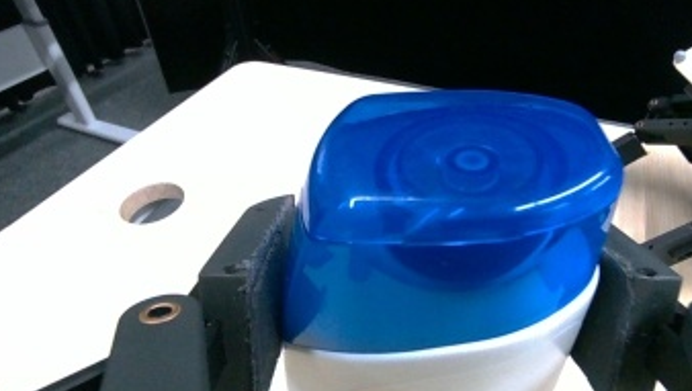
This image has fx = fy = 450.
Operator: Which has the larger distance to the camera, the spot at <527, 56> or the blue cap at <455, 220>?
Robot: Checking the spot at <527, 56> against the blue cap at <455, 220>, the farther from the camera turns out to be the spot at <527, 56>.
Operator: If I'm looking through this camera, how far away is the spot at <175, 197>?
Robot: From the viewpoint of this photo, the spot at <175, 197> is 0.382 m away.
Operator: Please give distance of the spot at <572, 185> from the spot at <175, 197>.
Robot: The distance from the spot at <572, 185> to the spot at <175, 197> is 0.365 m.
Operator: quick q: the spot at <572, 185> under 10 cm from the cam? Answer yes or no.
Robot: Yes.
